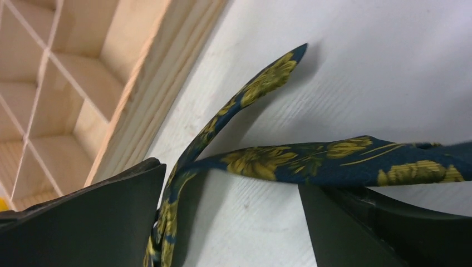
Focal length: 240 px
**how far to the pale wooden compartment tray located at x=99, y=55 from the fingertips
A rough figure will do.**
~203 mm

